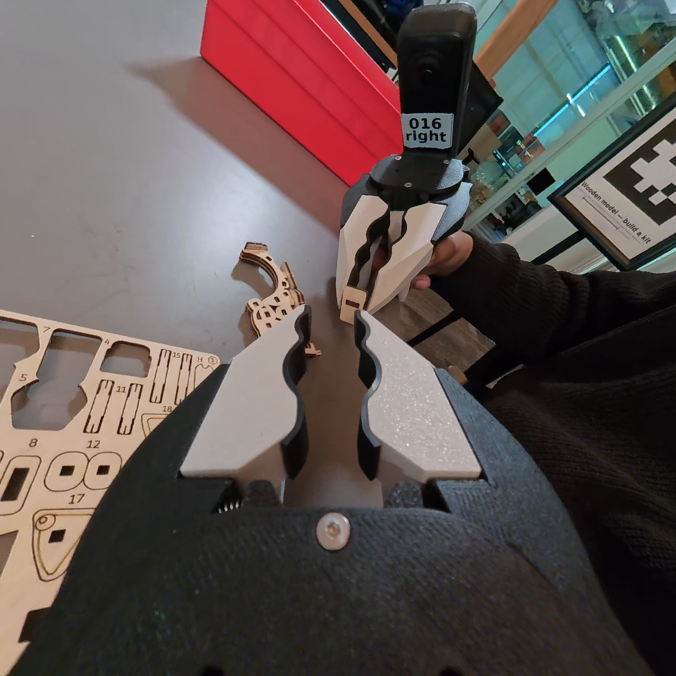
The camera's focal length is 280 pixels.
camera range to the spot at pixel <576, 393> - 27.8 centimeters
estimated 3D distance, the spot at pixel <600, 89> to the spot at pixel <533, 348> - 623.9 centimeters
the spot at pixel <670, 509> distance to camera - 19.9 centimeters
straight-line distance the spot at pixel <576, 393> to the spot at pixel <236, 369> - 32.8 centimeters
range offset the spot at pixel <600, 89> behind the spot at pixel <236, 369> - 396.6 centimeters
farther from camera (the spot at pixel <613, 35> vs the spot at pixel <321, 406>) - The spot at pixel <613, 35>
